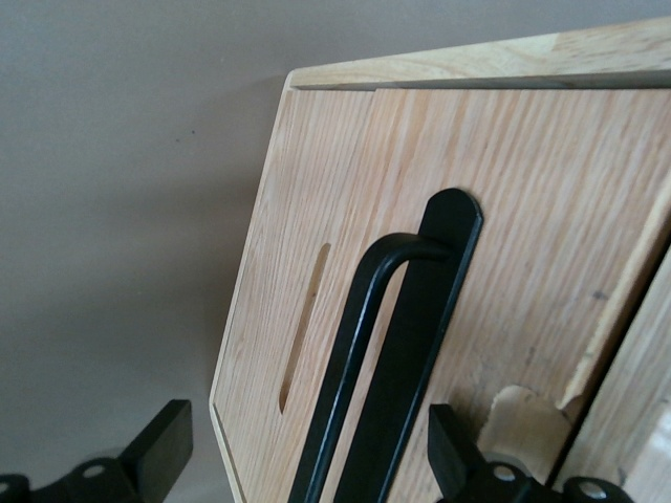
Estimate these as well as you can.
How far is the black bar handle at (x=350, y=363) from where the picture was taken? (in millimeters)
Approximately 142 millimeters
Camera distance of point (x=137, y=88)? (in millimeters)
Approximately 304 millimeters
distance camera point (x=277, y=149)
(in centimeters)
Approximately 34.1 centimeters
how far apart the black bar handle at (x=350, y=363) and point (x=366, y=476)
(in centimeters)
Approximately 6.4 centimeters
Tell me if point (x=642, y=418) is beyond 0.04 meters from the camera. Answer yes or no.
Yes
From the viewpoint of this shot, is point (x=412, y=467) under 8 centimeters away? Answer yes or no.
No
